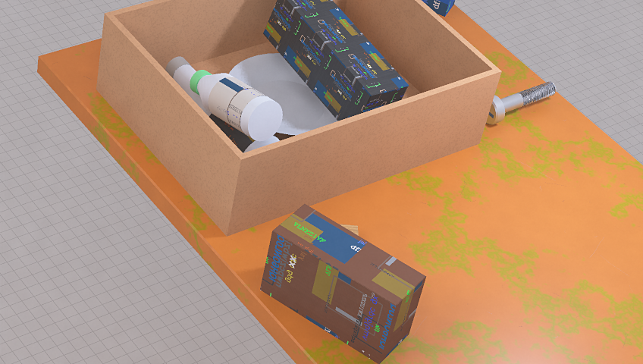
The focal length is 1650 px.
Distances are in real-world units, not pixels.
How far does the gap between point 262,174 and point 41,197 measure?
1.251 meters

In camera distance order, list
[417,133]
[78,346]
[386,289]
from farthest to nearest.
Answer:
1. [78,346]
2. [417,133]
3. [386,289]

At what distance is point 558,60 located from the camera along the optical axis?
145.59 inches

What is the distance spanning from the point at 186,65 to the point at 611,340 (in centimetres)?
63.1

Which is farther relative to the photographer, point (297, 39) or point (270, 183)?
point (297, 39)

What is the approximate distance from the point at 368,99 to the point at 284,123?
12.4 centimetres

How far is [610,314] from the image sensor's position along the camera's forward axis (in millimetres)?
1955

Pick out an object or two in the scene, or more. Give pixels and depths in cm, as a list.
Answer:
- bolt [519, 101]: 219.9 cm
- bottle [238, 104]: 194.2 cm

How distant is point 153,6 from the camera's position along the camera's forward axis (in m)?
2.058

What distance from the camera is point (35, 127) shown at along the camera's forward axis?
3.217m

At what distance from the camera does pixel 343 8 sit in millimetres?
2294

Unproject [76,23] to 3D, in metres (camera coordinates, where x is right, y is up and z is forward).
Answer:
(-0.516, 0.334, 3.491)

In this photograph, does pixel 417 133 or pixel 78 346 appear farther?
pixel 78 346

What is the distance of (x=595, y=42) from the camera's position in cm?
377.6

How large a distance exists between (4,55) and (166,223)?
1.864 ft

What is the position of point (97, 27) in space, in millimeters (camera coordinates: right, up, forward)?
(-473, 326, 3493)

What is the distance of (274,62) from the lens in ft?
7.152

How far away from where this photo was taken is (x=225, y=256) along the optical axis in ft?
6.284
